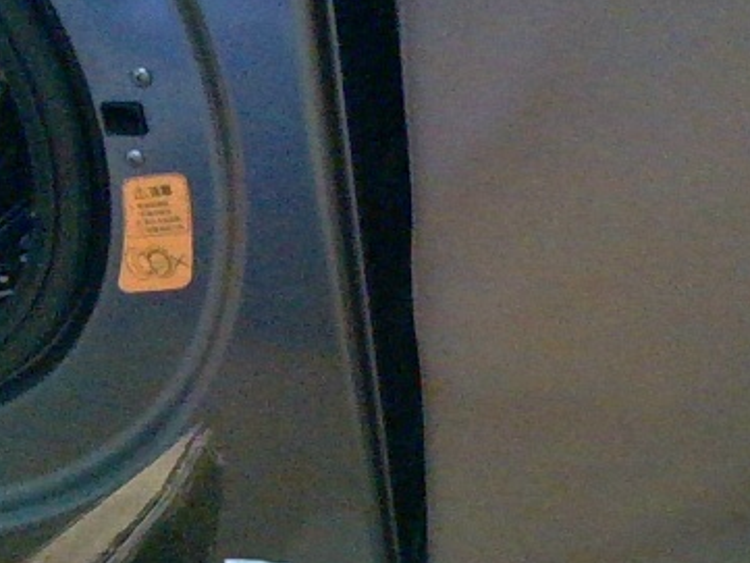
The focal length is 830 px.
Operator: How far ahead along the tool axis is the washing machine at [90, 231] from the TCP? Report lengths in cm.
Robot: about 25.6 cm
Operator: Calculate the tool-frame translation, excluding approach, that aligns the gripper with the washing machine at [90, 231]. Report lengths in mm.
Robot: left by 187 mm / down by 112 mm
